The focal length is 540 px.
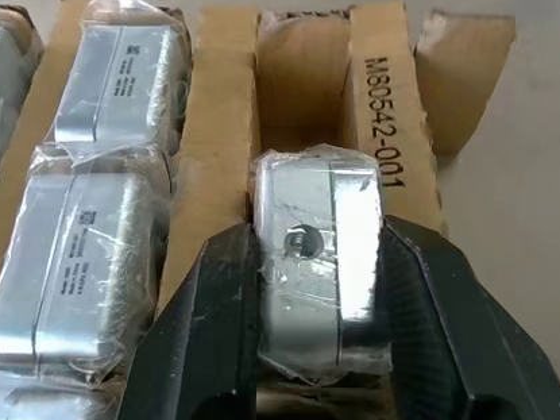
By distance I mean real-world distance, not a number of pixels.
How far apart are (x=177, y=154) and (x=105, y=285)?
0.130 ft

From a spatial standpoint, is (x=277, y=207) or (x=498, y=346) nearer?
(x=498, y=346)

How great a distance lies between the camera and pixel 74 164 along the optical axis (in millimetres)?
111

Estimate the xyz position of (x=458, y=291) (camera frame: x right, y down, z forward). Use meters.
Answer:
(0.025, 0.011, 0.075)

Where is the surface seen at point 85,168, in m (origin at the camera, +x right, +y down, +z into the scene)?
(-0.041, -0.009, 0.110)

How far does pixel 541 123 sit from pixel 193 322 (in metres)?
0.148

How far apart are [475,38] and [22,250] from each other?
12.1cm

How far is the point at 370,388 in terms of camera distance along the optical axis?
9.1cm

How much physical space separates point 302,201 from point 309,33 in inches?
2.43

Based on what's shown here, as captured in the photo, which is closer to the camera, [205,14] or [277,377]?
[277,377]

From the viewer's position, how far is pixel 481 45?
0.141 meters

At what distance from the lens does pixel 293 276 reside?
92 millimetres

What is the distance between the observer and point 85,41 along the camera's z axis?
13.0 centimetres

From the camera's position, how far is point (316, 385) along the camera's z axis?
0.090m

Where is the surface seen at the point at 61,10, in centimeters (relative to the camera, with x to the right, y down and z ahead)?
(-6.6, -6.1, 15.5)

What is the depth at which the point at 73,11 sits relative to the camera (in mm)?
154

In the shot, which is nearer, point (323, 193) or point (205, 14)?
point (323, 193)

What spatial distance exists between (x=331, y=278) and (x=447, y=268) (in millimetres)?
20

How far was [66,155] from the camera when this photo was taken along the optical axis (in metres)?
0.112

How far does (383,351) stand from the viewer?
0.088 metres

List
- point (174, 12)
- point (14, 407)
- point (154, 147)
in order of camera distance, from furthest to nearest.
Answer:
1. point (174, 12)
2. point (154, 147)
3. point (14, 407)

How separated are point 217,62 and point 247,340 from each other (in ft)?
0.302

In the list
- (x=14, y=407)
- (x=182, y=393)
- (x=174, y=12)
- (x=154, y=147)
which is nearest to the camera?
(x=182, y=393)
